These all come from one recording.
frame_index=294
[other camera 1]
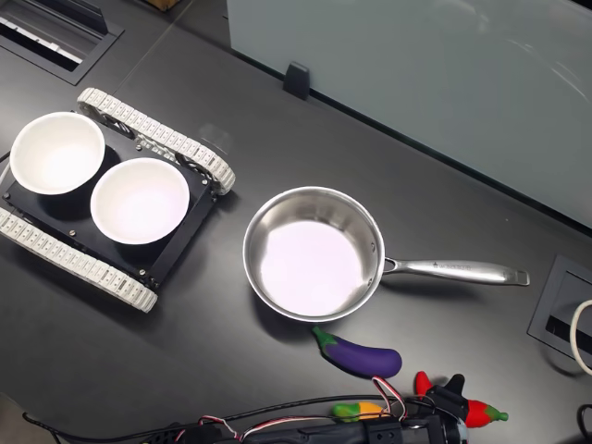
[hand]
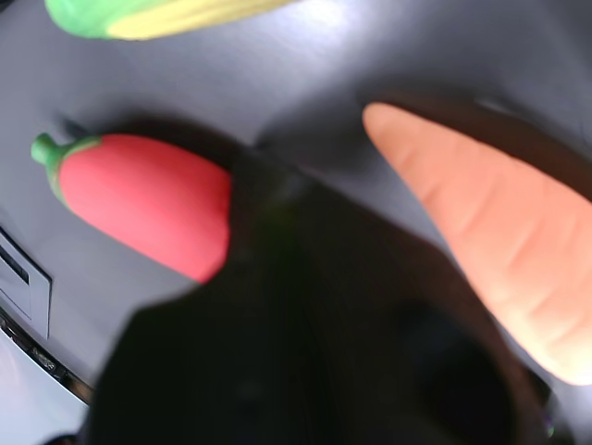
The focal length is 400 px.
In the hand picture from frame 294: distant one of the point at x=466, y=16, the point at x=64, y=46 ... point at x=64, y=46
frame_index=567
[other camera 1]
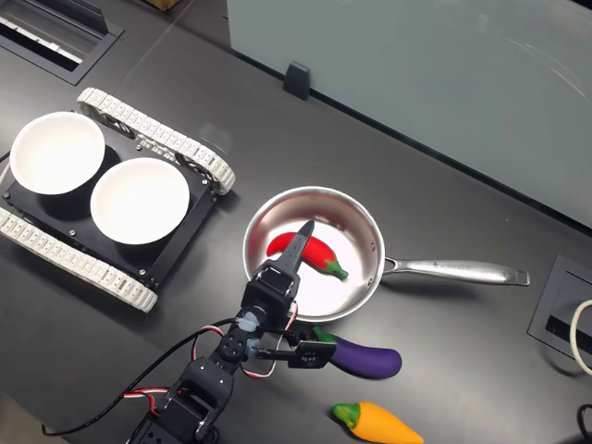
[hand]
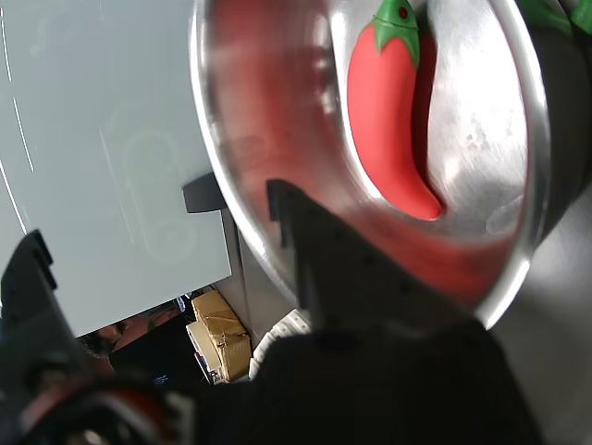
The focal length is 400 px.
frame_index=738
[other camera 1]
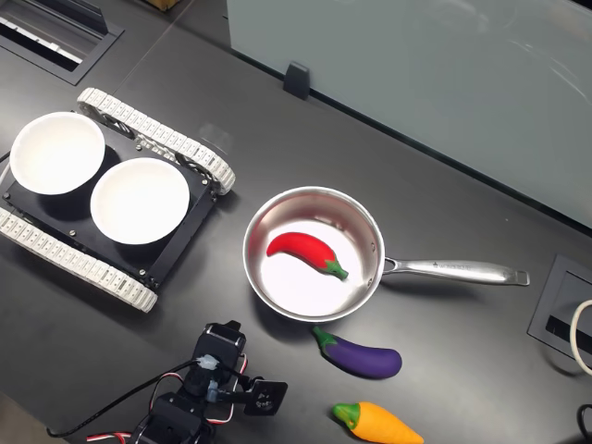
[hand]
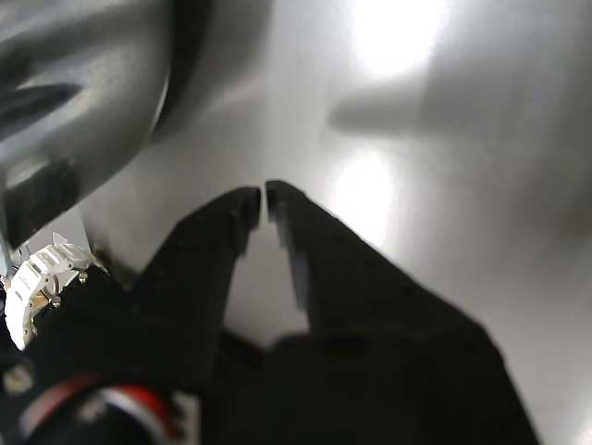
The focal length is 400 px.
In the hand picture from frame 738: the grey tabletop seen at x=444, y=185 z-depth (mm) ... 125
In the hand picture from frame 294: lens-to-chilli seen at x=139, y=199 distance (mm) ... 118
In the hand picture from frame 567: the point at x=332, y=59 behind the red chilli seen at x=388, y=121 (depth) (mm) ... 36
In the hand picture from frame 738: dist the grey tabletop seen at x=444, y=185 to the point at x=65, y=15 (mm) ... 132
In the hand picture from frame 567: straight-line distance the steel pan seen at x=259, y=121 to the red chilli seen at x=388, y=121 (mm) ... 84
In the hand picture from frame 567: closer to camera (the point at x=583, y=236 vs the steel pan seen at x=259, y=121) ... point at x=583, y=236
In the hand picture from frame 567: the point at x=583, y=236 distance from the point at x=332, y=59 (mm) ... 192
